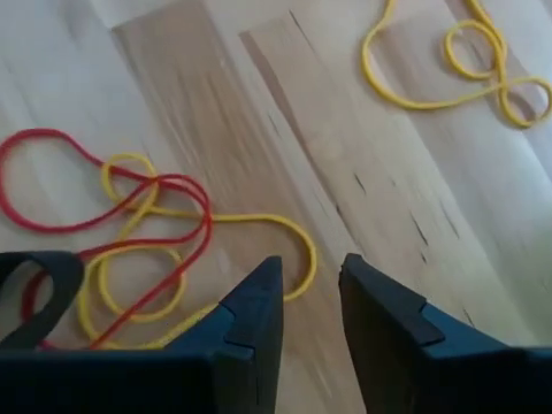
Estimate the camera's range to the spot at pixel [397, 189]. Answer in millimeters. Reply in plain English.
The range from the camera to the spot at pixel [397, 189] is 147 millimeters.
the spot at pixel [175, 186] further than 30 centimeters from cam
no
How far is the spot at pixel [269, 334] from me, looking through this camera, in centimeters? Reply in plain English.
From the viewpoint of this photo, the spot at pixel [269, 334] is 7.1 centimeters away.
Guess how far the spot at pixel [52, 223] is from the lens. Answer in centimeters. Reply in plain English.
From the lens, the spot at pixel [52, 223] is about 12.8 centimeters away.
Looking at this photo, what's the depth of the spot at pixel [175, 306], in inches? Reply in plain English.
Looking through the camera, the spot at pixel [175, 306] is about 5.1 inches away.
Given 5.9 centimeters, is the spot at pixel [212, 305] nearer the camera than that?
no
